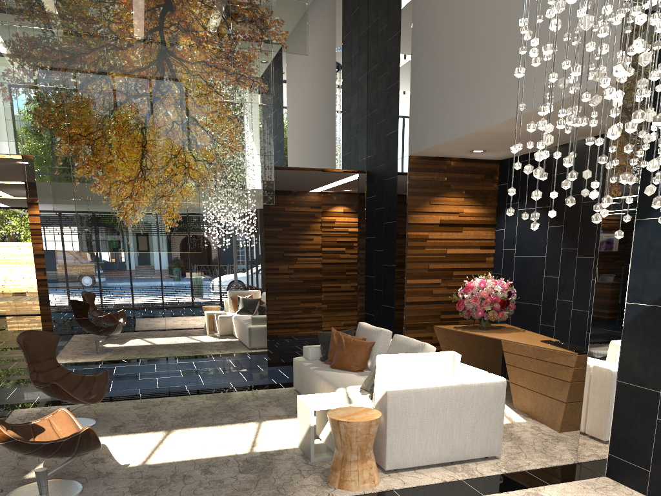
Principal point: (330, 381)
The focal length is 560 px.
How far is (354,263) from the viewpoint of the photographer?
11355mm

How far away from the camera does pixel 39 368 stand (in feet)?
17.6

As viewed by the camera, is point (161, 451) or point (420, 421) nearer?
point (420, 421)

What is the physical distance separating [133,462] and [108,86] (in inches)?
166

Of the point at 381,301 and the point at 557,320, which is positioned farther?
the point at 381,301

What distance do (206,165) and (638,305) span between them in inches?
193

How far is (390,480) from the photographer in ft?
13.5

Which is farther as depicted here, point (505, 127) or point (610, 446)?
point (505, 127)

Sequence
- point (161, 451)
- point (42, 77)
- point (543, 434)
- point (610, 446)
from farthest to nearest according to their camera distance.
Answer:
point (42, 77)
point (543, 434)
point (161, 451)
point (610, 446)

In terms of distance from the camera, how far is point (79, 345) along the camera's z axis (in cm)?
733

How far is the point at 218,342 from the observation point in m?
7.91

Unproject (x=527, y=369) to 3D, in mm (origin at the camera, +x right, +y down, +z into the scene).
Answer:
(2005, -129, 5658)

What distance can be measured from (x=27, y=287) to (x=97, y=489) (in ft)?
43.6

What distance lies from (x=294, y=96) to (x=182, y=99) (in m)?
1.85

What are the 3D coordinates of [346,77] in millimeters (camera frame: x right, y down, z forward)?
(218, -4202, 7681)

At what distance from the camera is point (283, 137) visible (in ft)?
24.9

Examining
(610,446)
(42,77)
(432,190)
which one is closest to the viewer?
(610,446)

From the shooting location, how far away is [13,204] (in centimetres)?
1346

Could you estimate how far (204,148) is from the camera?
21.2 feet

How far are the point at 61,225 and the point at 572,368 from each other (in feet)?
20.2

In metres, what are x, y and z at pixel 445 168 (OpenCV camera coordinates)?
(1.44, -2.67, 6.97)

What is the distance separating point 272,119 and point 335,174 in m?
1.93

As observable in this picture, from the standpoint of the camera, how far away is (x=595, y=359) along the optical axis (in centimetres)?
419
